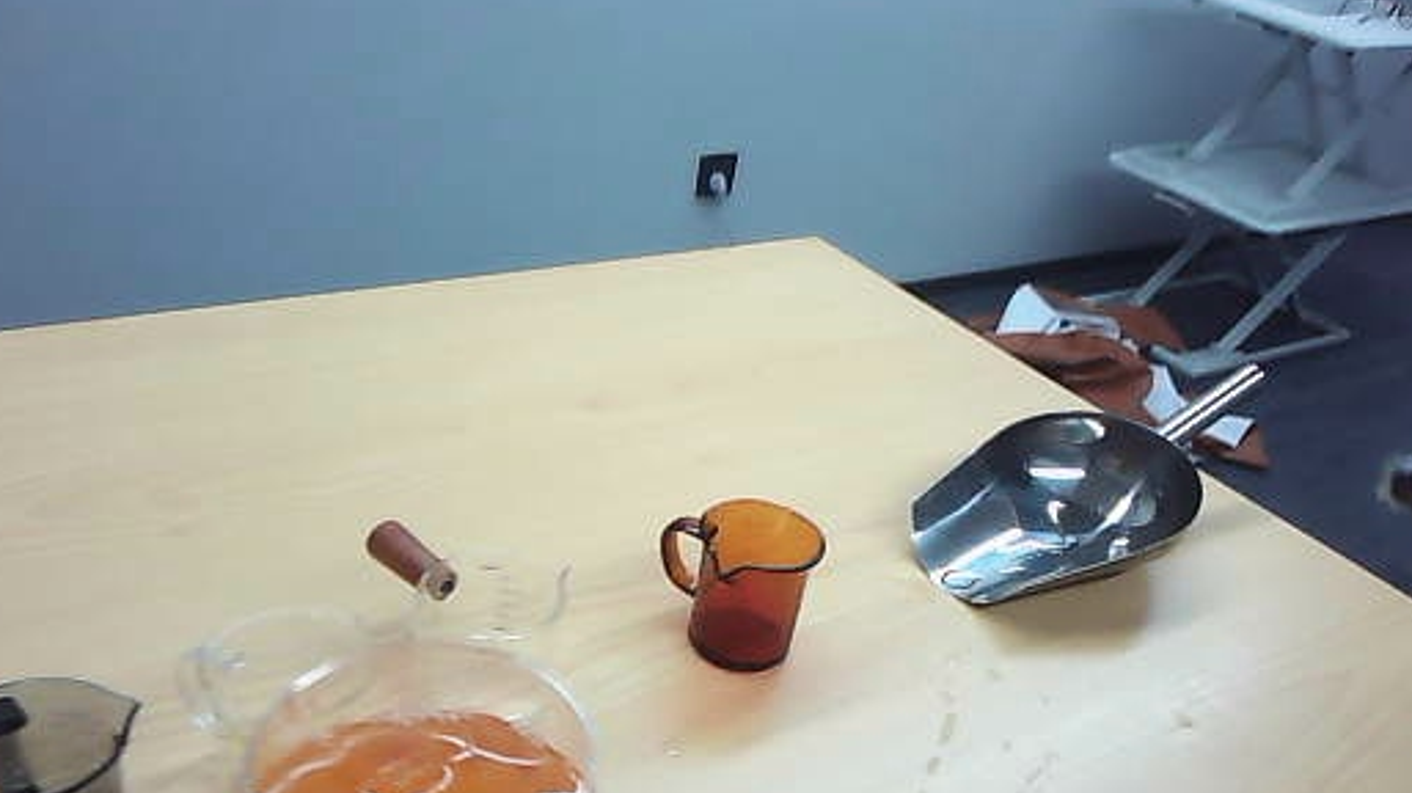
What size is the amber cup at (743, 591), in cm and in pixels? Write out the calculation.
Physical size: about 7.8 cm
Endpoints: (743, 499), (743, 667)
Size in pixels = 667 - 499 = 168 px
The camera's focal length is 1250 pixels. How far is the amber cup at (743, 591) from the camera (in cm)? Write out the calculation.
Distance from the camera = focal length * physical size / size in pixels = 1250 * 7.8 / 168 = 58.0 cm
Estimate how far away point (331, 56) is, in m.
1.893
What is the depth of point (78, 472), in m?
0.627
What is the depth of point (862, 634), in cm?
61.9
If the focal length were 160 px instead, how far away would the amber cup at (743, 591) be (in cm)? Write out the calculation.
Distance from the camera = focal length * physical size / size in pixels = 160 * 7.8 / 168 = 7.4 cm
